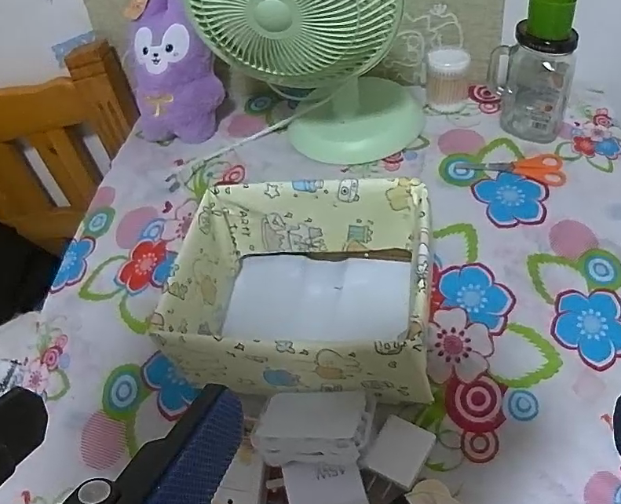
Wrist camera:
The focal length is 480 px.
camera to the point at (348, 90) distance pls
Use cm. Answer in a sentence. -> The distance from the camera to the point at (348, 90) comes out to 55.9 cm.
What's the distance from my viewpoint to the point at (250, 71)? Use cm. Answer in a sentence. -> The z-distance from the camera to the point at (250, 71) is 48.5 cm.
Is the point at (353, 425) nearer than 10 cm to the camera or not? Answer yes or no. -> No
